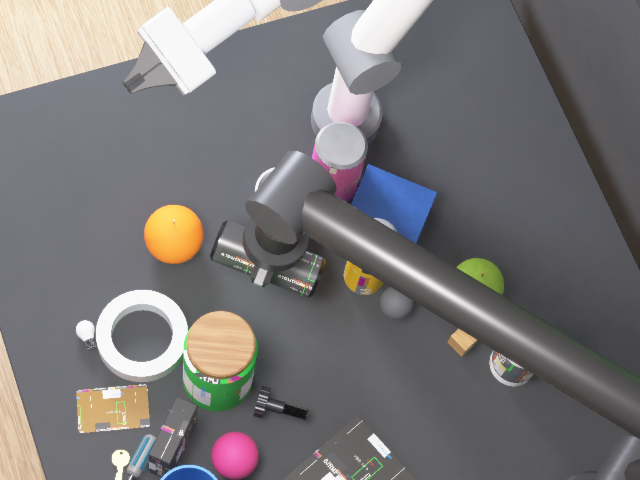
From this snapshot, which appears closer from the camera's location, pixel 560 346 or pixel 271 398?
pixel 560 346

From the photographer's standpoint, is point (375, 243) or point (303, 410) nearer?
point (375, 243)

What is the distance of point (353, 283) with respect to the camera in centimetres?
179.8

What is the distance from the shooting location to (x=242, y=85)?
6.312 feet

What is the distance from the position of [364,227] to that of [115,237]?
0.46m

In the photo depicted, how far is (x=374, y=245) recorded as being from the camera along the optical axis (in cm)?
147.6

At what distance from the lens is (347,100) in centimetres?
180.8

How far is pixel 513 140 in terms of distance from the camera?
76.04 inches

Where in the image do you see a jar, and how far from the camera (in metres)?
[219,361], 1.624 metres

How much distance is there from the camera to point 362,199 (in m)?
1.82

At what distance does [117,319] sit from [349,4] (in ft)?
1.85

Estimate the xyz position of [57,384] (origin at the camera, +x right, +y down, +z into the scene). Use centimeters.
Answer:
(-32.1, 17.7, 174.1)

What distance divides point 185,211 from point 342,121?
0.806 ft

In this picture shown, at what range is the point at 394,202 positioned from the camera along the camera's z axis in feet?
5.97

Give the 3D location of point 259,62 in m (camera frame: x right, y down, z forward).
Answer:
(-0.083, -0.242, 1.940)

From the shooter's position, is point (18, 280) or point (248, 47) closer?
point (18, 280)

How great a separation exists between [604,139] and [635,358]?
1.066ft

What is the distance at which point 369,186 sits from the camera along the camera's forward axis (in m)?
1.83

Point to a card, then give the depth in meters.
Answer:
(113, 408), 1.736 meters
